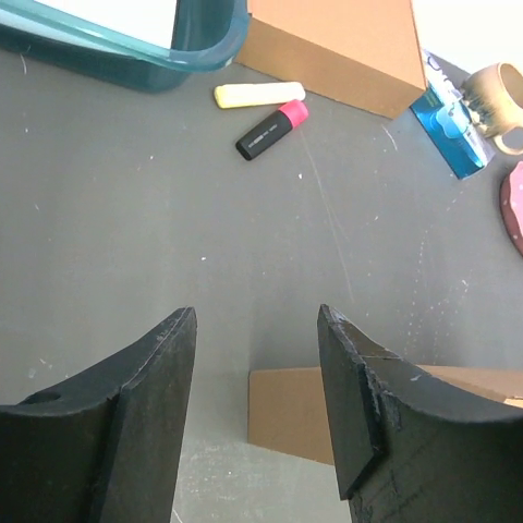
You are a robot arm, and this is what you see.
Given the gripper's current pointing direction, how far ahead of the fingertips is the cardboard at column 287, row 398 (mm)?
49
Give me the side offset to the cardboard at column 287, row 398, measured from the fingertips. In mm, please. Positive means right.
+25
